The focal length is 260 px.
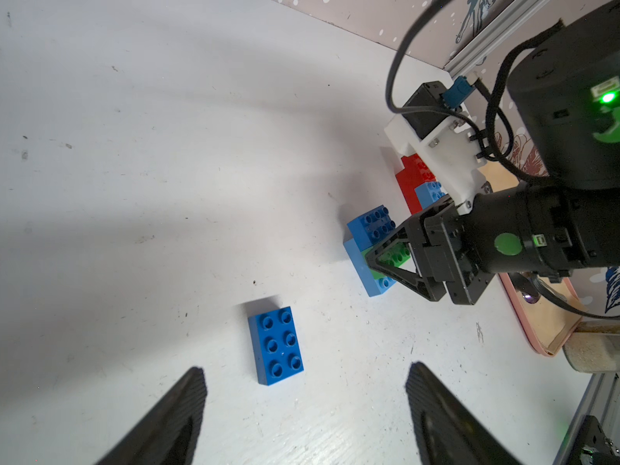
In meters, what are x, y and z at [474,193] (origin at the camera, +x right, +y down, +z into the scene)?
(0.130, -0.029, 0.210)

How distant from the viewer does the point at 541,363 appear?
439 millimetres

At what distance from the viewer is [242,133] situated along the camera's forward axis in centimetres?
27.9

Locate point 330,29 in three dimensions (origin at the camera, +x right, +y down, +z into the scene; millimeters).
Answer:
(36, -337, 458)

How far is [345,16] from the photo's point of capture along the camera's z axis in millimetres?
508

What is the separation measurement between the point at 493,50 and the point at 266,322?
2.795 feet

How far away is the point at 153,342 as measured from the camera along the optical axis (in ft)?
0.586

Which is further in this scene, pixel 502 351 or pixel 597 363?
pixel 597 363

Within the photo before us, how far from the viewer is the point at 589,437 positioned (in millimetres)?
411

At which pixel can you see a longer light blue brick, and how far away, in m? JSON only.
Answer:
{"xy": [364, 274], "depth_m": 0.290}

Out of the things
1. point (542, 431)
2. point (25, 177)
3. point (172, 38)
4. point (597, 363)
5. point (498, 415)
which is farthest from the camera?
point (597, 363)

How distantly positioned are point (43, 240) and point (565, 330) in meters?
0.750

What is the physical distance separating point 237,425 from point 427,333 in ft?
0.779

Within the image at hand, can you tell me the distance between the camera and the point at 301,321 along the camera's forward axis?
0.794ft

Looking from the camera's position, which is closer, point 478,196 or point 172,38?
point 478,196

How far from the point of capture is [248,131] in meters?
0.284

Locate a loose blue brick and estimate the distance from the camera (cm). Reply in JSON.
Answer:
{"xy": [277, 343], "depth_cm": 20.3}

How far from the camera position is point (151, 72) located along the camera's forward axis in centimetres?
24.6

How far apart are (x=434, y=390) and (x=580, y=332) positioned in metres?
0.636
